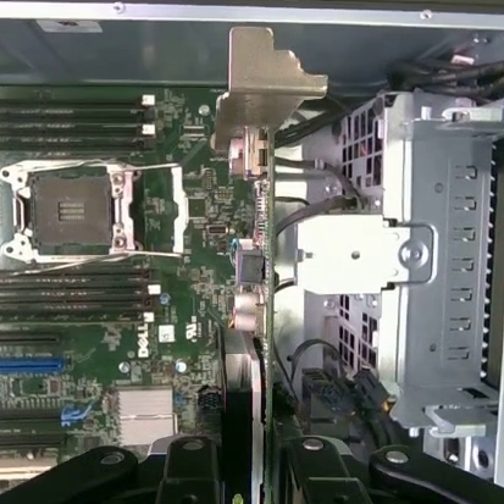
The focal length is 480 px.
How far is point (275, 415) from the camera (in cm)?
13.7
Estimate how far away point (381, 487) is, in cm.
9.6
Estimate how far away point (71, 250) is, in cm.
35.9
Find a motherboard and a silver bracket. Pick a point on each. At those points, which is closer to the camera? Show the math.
Motherboard: pixel (50, 292), depth ≈ 36.0 cm
Silver bracket: pixel (352, 253), depth ≈ 29.3 cm
Compare the depths: 29.3 < 36.0
Closer to the camera: silver bracket
